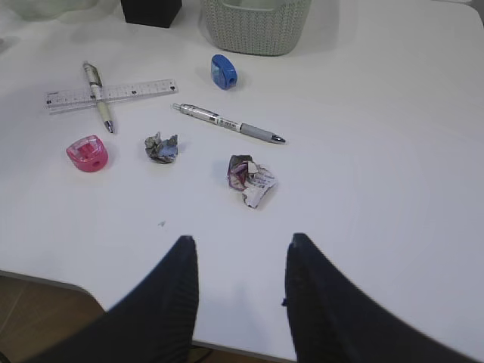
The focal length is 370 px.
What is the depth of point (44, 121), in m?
0.459
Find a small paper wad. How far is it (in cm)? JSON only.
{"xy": [249, 178], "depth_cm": 38.9}
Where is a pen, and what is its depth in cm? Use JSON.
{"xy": [190, 110], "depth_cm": 46.0}
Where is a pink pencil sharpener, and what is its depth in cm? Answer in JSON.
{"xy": [88, 153], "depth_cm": 40.8}
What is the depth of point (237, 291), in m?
0.332
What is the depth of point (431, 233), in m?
0.366
